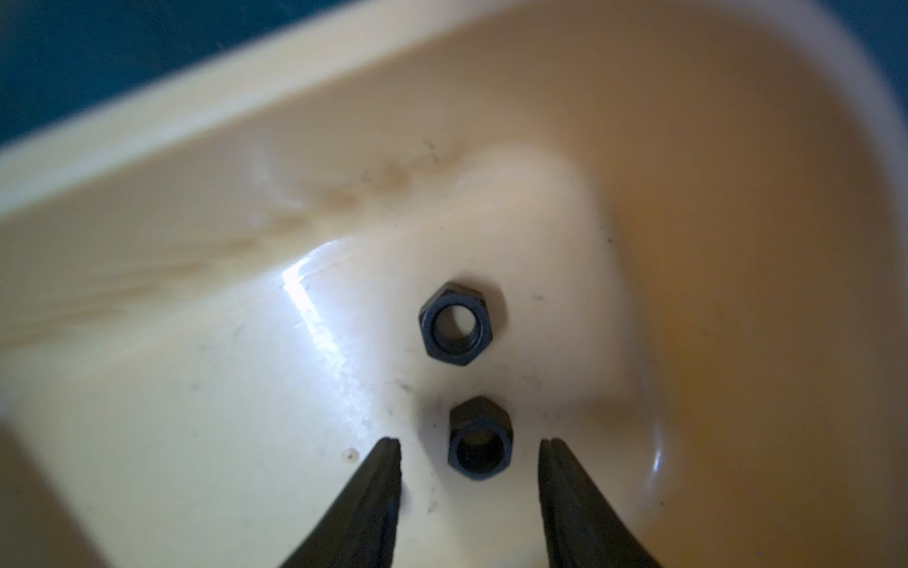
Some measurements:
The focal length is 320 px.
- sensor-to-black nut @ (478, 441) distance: 11 cm.
